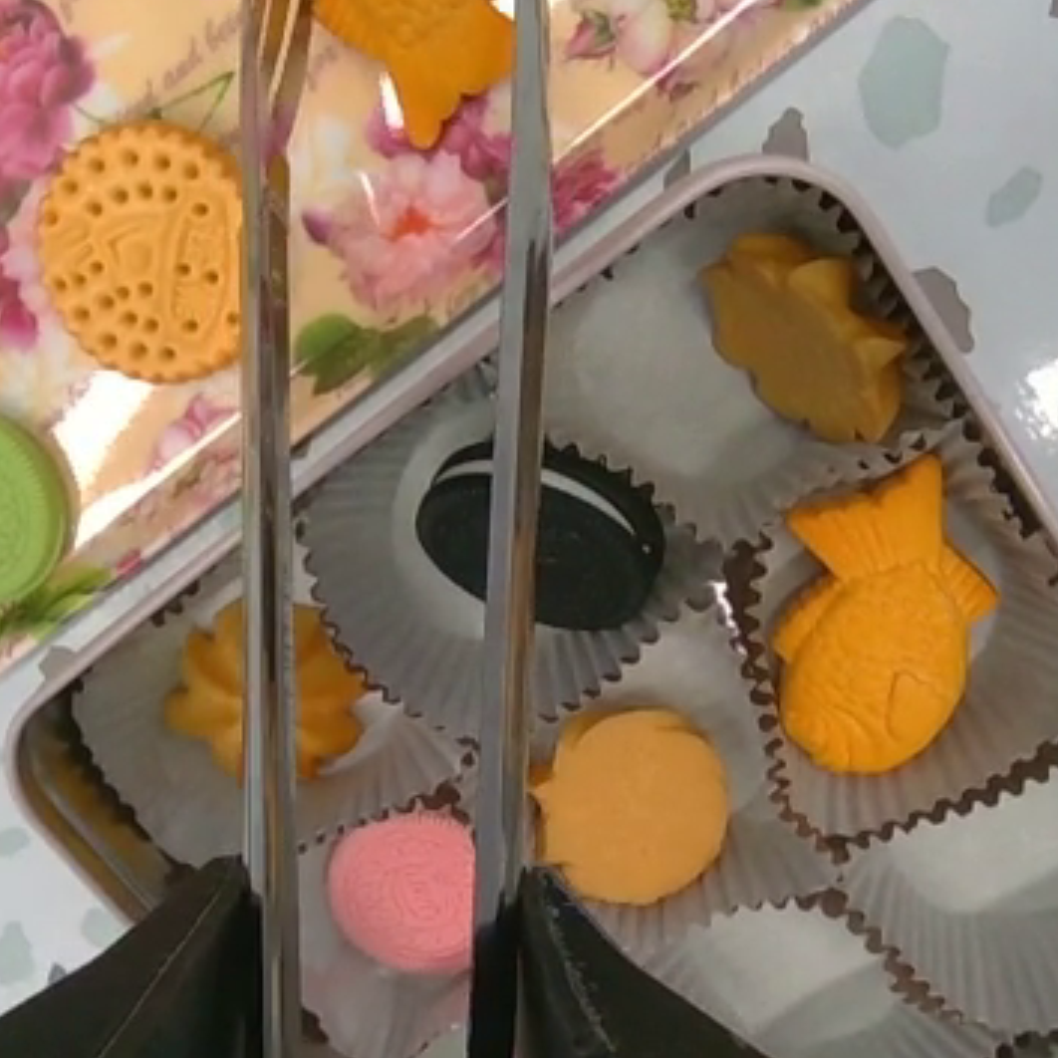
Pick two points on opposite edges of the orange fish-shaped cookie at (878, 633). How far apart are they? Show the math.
True span: about 5.3 cm
Edges: (825, 500), (924, 747)
Apparent span = sqrt((924 - 825)^2 + (747 - 500)^2) = 266 px
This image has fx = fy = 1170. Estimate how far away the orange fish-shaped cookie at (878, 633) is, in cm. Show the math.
Distance from the camera = focal length * true span / apparent span = 1170 * 5.3 / 266 = 23.3 cm
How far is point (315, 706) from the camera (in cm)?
25.2
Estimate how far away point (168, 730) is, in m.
0.26
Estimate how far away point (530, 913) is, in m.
0.12
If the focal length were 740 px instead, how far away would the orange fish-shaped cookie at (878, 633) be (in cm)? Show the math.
Distance from the camera = focal length * true span / apparent span = 740 * 5.3 / 266 = 14.7 cm
